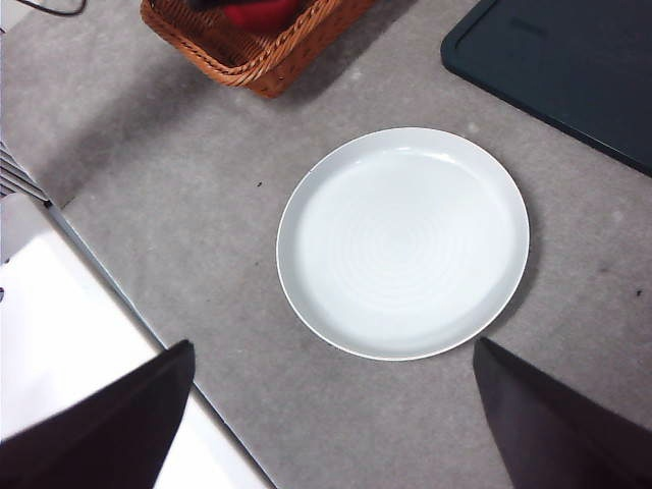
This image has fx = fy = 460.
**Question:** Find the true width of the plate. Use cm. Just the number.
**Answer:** 18

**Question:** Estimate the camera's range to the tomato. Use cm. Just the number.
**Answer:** 45

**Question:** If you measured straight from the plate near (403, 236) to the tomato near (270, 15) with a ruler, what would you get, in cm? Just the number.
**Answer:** 27

